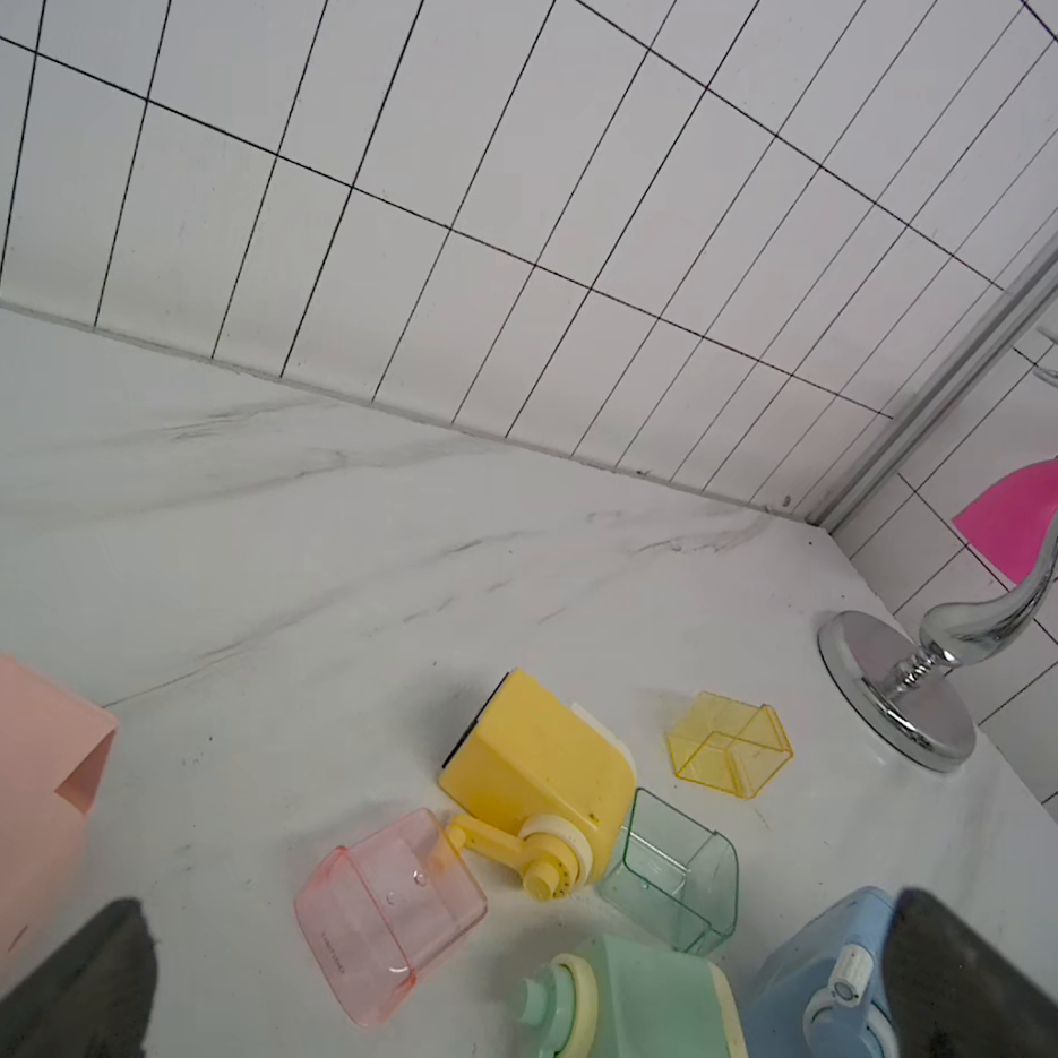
- narrower than 2.7 cm, the pink tray?
- No
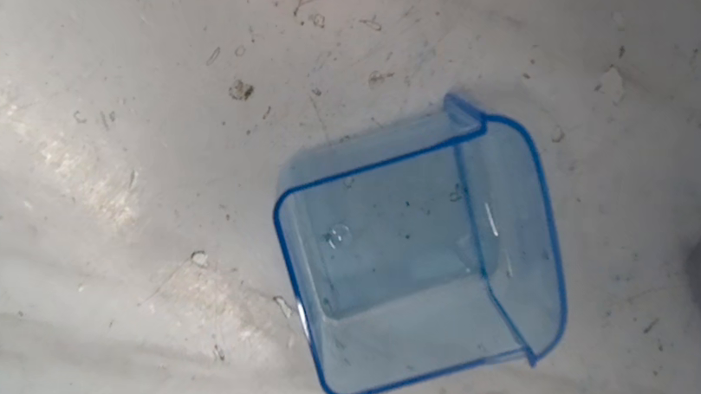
- narrower than 10 cm, the blue tray?
- Yes
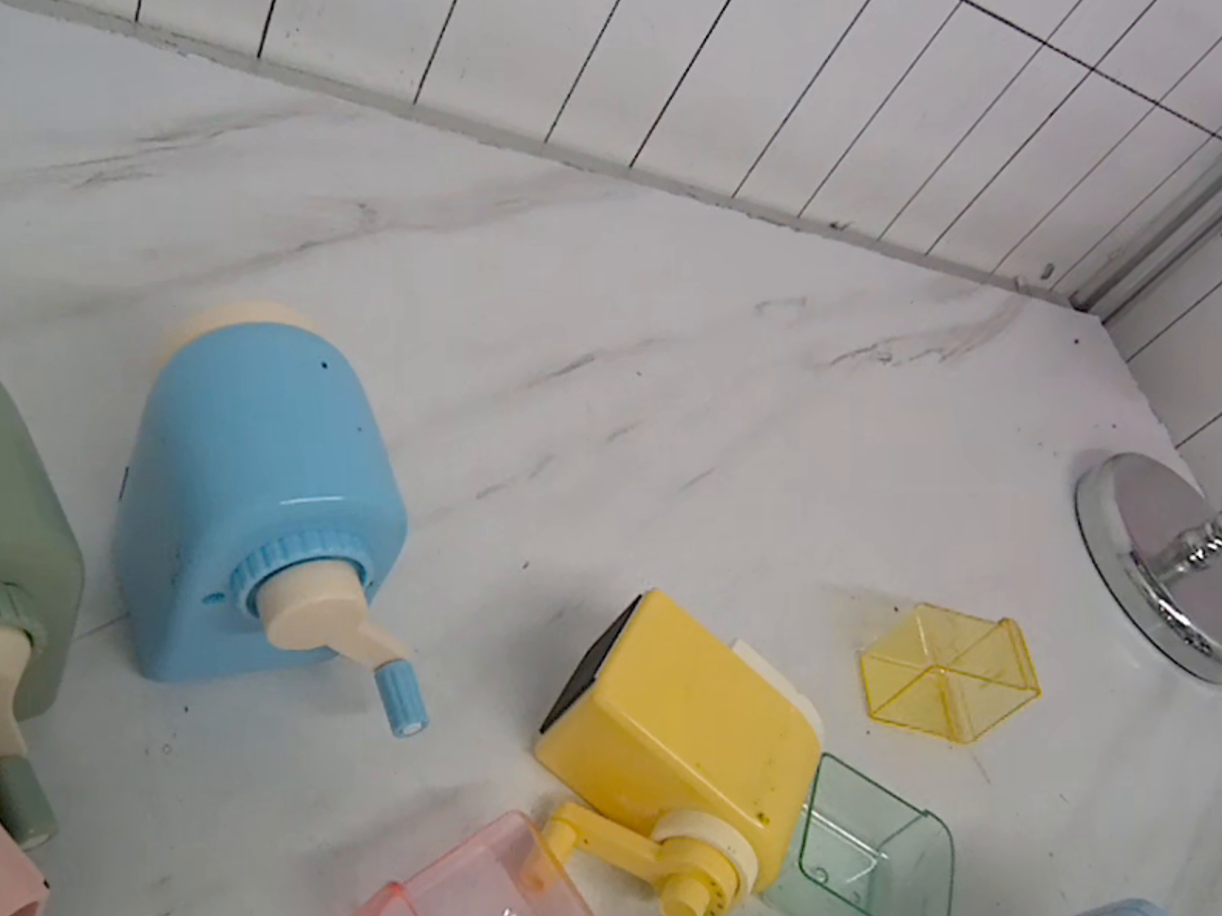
- narrower than 12 cm, the yellow tray at [949, 674]?
- Yes
